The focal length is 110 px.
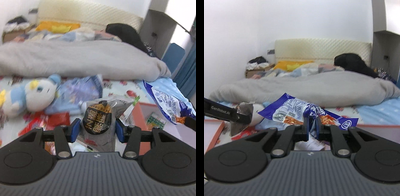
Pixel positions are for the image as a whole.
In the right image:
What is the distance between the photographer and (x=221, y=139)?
1.399 ft

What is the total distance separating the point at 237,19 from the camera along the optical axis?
4.125 feet

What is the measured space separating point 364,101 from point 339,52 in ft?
4.607

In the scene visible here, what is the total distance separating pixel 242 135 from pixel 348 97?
650mm

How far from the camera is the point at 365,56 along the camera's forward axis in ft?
5.587

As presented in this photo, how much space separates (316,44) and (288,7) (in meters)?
0.987

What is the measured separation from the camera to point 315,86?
81.1 centimetres

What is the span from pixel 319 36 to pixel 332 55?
43.5cm

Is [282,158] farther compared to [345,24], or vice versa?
[345,24]

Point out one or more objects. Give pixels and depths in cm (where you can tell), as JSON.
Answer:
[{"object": "grey blanket", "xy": [309, 89], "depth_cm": 77.0}, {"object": "blue noodle packet", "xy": [294, 114], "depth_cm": 16.7}, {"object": "orange lid", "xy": [217, 135]}, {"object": "grey packet", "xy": [246, 108], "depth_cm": 22.2}]

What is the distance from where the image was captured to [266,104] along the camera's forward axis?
1.824ft

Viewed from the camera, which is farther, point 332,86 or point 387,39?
point 387,39

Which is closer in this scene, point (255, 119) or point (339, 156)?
point (339, 156)

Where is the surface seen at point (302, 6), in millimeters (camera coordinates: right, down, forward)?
(-40, -1729, 1588)

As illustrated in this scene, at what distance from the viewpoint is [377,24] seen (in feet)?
4.114

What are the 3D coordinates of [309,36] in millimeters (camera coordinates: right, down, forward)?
(114, -1130, 1829)

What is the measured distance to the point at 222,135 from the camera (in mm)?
460

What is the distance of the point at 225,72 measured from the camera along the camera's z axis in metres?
1.322
